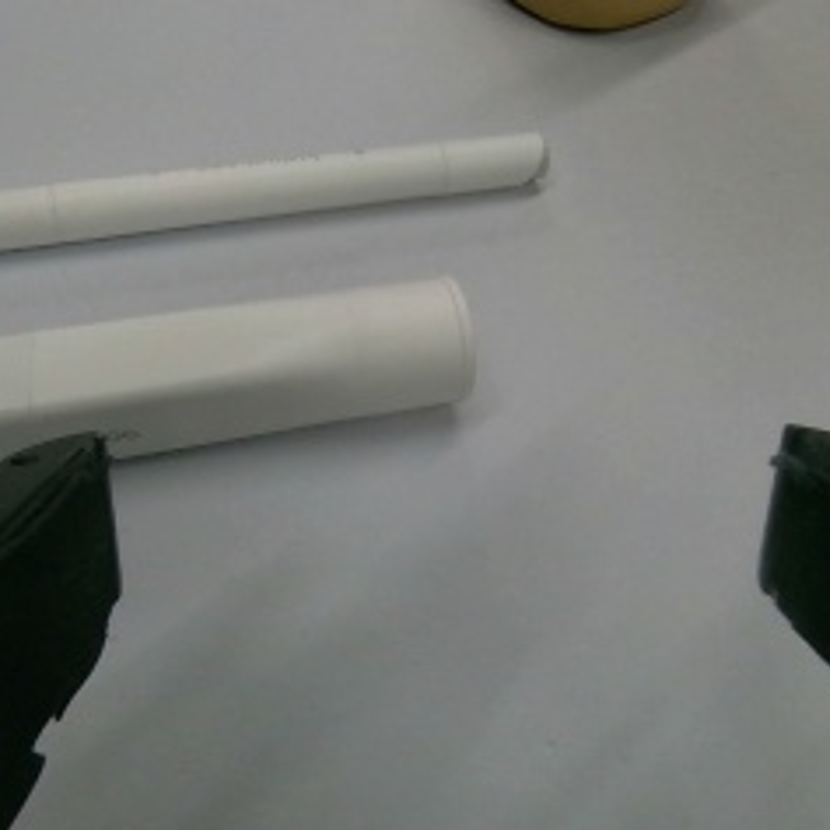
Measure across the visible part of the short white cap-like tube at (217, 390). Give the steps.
Real size: about 2.3 cm
Opposite edges: (206, 309), (224, 441)
Size in the image = sqrt((224 - 206)^2 + (441 - 309)^2) = 133 px
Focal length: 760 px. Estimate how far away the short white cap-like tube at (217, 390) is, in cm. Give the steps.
Depth = focal length * real size / size in the image = 760 * 2.3 / 133 = 13.1 cm
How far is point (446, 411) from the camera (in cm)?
15.1
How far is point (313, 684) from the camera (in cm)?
12.0
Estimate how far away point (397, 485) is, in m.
0.14
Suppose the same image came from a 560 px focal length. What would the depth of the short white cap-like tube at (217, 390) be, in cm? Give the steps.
Depth = focal length * real size / size in the image = 560 * 2.3 / 133 = 9.7 cm
